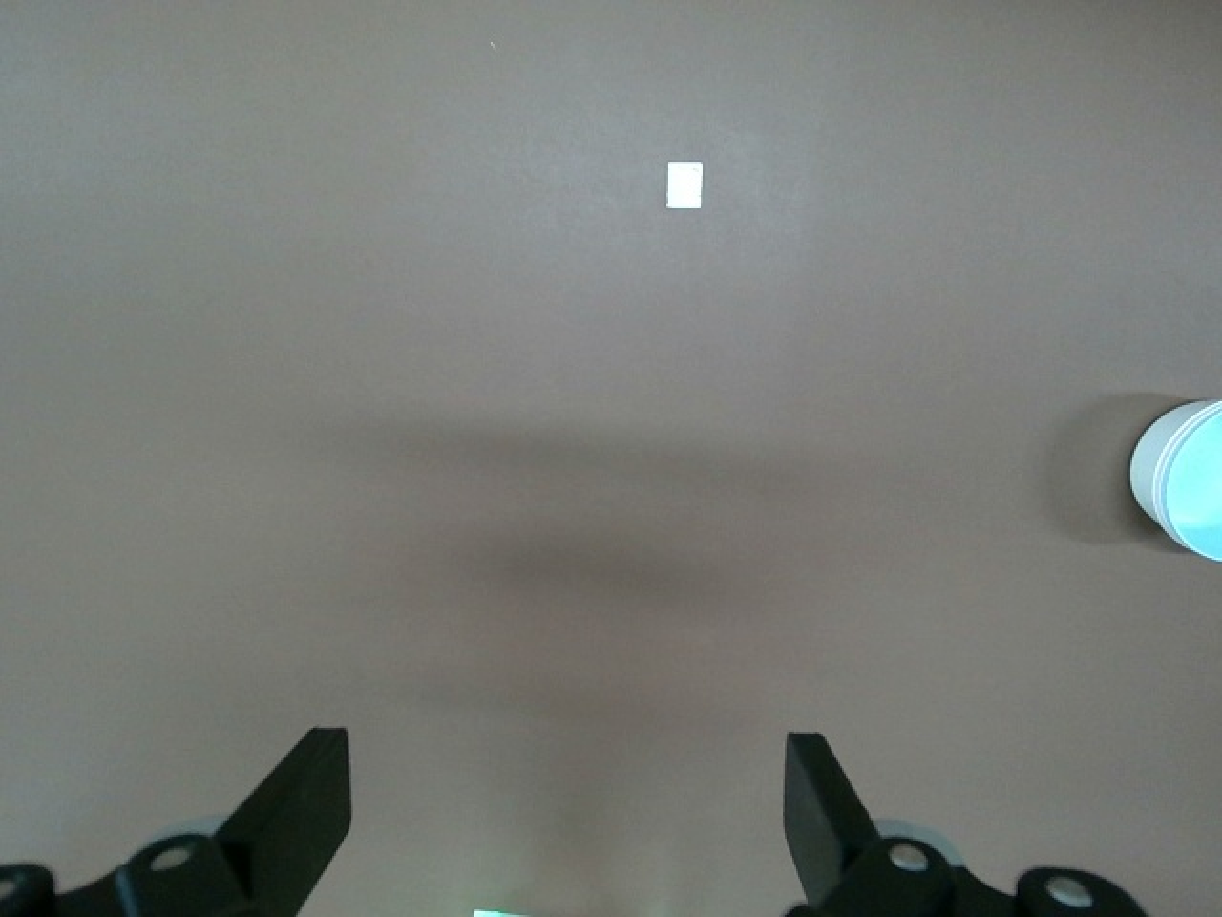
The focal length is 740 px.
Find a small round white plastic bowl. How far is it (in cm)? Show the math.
Location: (1177, 457)
Edge pixels: (1176, 409), (1176, 539)
Span in pixels = 539 − 409 = 130 px
True span ≈ 9.8 cm
Depth = focal length × true span / span in pixels = 740 × 9.8 / 130 = 55.8 cm
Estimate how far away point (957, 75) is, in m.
0.515
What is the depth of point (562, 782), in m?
0.655
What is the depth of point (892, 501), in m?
0.588
